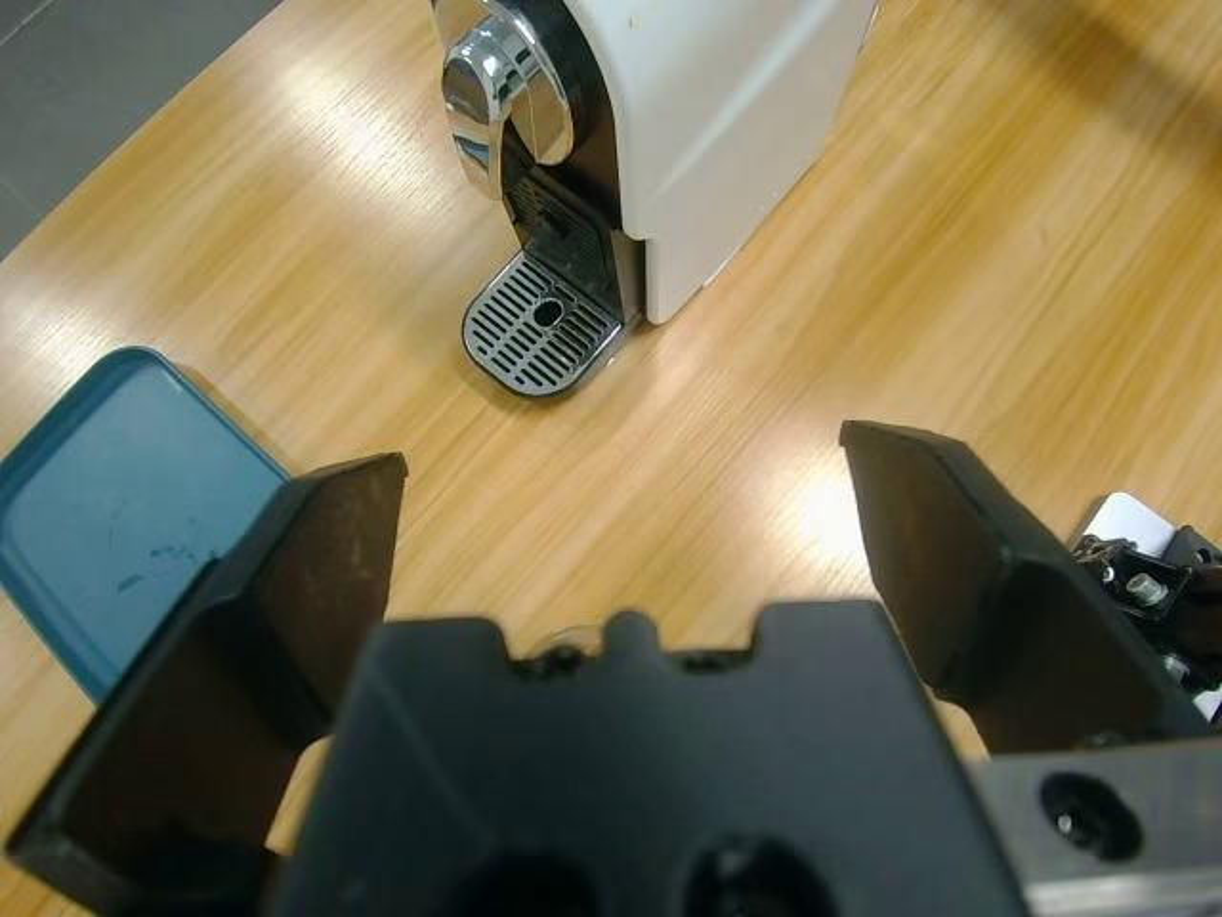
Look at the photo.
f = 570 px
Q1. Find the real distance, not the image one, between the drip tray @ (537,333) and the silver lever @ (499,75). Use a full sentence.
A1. distance from the drip tray @ (537,333) to the silver lever @ (499,75) is roughly 15.8 cm

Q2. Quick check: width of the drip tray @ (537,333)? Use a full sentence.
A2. The drip tray @ (537,333) has a width of 8.4 cm.

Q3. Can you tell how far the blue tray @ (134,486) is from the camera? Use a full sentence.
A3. The z-distance from the camera to the blue tray @ (134,486) is 36.0 cm.

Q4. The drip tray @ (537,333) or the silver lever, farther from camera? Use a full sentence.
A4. Of the drip tray @ (537,333) and the silver lever, the camera is farther from the drip tray.

